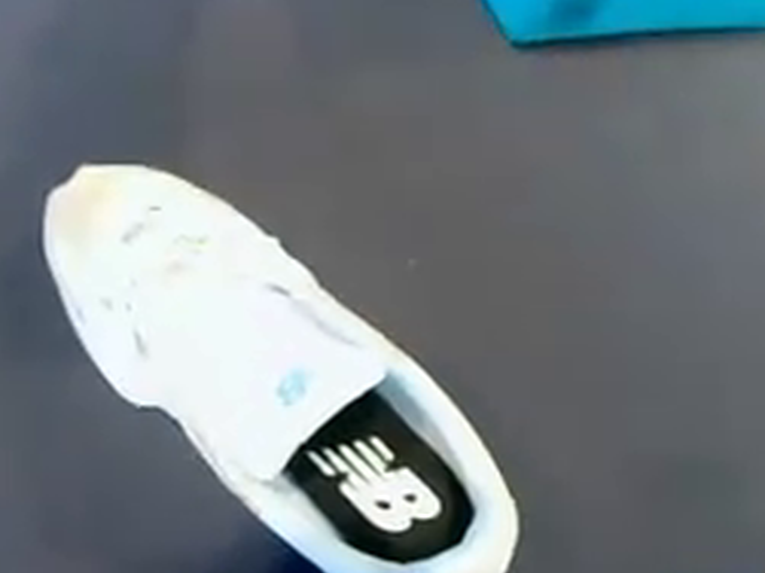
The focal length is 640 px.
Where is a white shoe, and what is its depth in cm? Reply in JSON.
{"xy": [361, 486], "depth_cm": 28.7}
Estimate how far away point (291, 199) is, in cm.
35.9
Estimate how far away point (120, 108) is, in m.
0.36
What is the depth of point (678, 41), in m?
0.45
